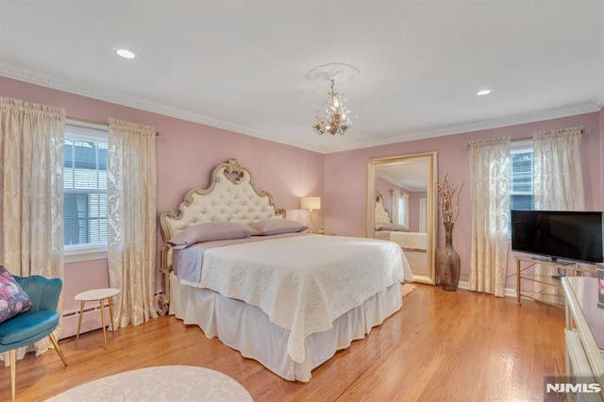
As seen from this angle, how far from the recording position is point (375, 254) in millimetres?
2840

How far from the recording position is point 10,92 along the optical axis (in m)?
2.38

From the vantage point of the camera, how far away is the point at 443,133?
432cm

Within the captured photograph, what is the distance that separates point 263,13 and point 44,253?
2756 mm

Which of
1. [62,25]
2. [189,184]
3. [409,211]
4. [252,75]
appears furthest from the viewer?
[409,211]

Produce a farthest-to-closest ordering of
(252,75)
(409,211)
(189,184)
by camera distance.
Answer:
(409,211) > (189,184) > (252,75)

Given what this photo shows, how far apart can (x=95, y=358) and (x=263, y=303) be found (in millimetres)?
1576

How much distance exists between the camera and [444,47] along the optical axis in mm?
2027

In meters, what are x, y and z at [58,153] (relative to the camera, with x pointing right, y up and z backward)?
(-2.30, 0.45, -2.55)

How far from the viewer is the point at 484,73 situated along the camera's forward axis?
244cm

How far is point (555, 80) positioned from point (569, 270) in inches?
83.0

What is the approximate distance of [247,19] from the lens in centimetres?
172

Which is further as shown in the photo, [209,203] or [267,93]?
[209,203]

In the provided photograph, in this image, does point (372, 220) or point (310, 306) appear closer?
point (310, 306)

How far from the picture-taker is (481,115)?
12.0 feet

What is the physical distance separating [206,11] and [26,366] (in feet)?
10.0

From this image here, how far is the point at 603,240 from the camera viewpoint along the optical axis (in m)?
2.80

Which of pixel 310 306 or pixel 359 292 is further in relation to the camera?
pixel 359 292

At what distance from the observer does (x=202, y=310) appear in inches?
110

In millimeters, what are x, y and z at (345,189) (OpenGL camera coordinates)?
(903, 243, -5555)

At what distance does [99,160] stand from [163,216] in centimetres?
89

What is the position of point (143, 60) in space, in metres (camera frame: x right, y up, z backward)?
(-1.31, 1.17, -2.25)

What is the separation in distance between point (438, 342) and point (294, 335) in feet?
5.09
